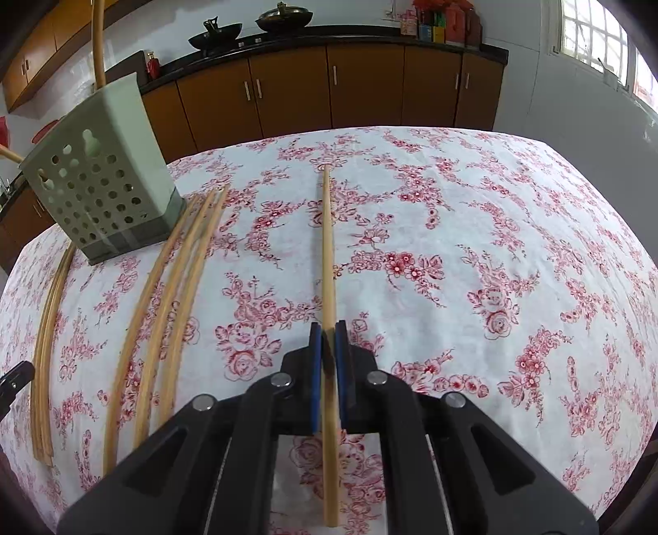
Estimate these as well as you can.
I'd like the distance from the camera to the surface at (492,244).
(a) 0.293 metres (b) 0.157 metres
(b) 0.157 metres
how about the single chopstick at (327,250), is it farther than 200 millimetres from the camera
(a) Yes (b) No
(b) No
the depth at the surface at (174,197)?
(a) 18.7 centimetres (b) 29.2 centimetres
(a) 18.7 centimetres
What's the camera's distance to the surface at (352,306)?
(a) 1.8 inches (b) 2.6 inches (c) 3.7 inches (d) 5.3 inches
(d) 5.3 inches
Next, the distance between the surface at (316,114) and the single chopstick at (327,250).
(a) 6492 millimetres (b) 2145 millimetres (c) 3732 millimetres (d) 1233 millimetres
(d) 1233 millimetres
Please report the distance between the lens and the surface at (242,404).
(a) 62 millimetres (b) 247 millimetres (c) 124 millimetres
(a) 62 millimetres
